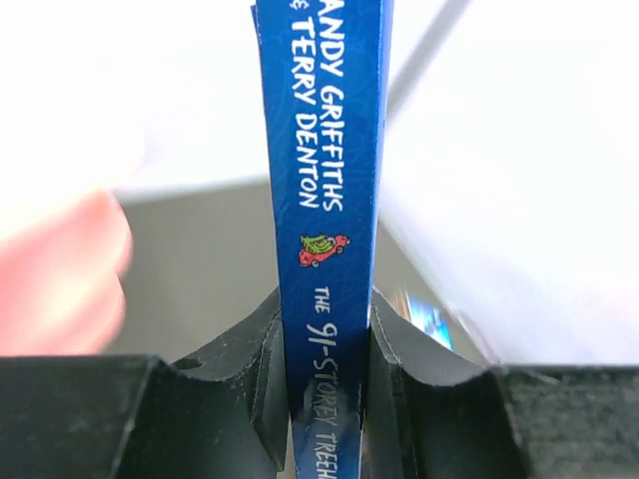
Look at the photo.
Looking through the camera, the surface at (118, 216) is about 479 mm away.
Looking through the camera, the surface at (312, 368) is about 104 mm away.
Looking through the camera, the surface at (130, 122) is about 617 mm away.
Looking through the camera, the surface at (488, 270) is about 902 mm away.
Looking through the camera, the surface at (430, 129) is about 940 mm away.
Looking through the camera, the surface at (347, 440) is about 116 mm away.
